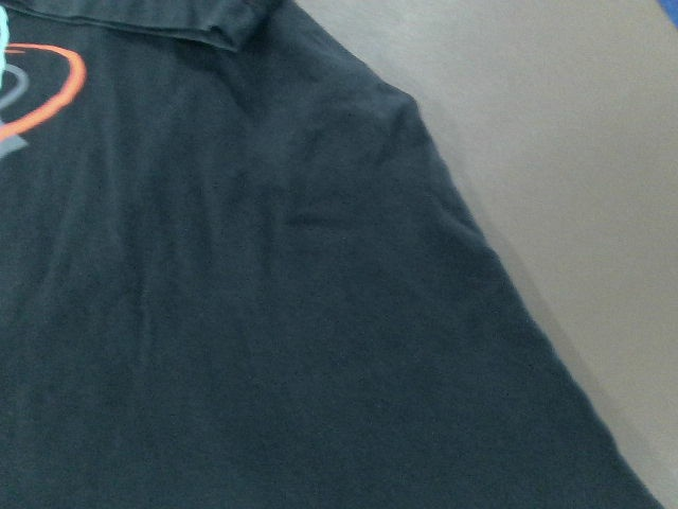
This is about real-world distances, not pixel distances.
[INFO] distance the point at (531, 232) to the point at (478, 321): 1.8 in
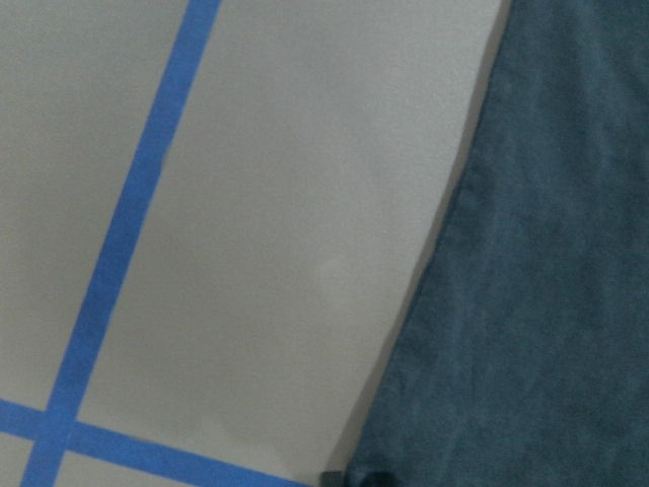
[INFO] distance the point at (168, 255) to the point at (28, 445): 3.0 in
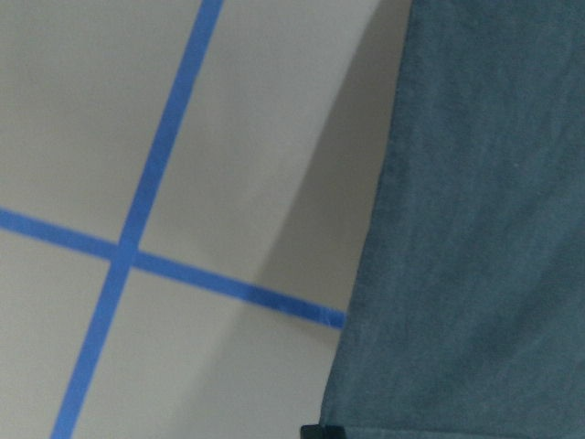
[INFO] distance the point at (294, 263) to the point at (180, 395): 3.7 in
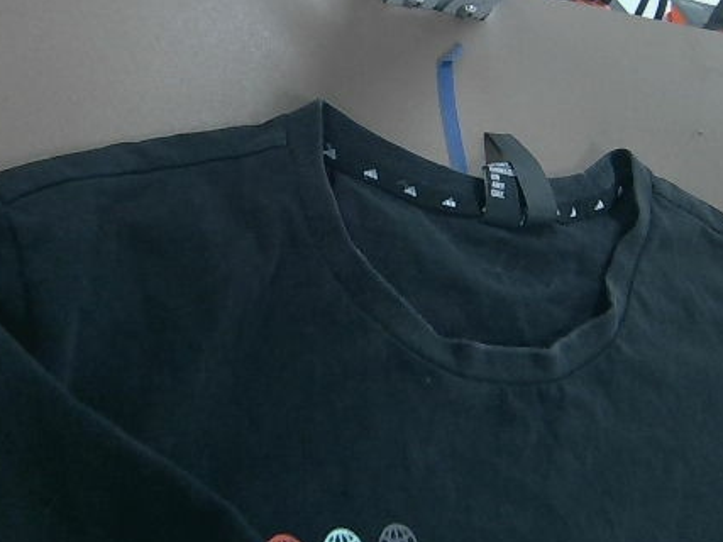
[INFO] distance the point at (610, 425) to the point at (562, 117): 6.4 in
